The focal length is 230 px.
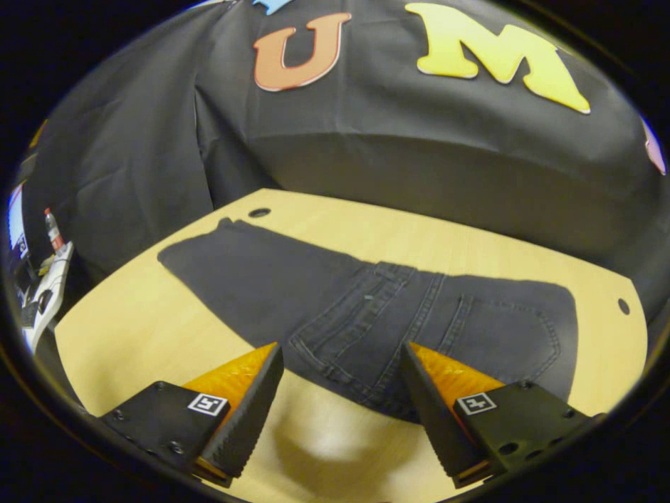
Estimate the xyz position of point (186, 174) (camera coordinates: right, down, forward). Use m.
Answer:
(-0.569, -0.334, 0.695)

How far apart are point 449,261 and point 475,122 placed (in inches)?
11.14

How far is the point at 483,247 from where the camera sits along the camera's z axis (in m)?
0.35

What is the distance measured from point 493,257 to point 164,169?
3.371ft

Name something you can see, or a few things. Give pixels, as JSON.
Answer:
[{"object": "wooden bench", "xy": [127, 328]}, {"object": "dark jeans", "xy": [376, 307]}]

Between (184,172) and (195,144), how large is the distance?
0.13m

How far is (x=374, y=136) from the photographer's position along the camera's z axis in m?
0.39

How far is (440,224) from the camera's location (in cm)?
42.4

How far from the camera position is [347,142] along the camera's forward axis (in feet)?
1.40

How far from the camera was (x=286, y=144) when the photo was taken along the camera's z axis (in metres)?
0.51

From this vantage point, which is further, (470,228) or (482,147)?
(470,228)

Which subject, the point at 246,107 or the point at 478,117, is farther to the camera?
the point at 246,107

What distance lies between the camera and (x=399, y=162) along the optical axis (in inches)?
15.86

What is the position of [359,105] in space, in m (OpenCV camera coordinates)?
(0.045, -0.326, 0.363)

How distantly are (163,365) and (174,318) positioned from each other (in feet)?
0.26

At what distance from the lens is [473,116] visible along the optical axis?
0.898 feet

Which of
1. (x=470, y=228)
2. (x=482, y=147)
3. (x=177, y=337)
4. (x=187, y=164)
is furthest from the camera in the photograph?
(x=187, y=164)

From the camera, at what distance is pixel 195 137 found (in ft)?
2.07
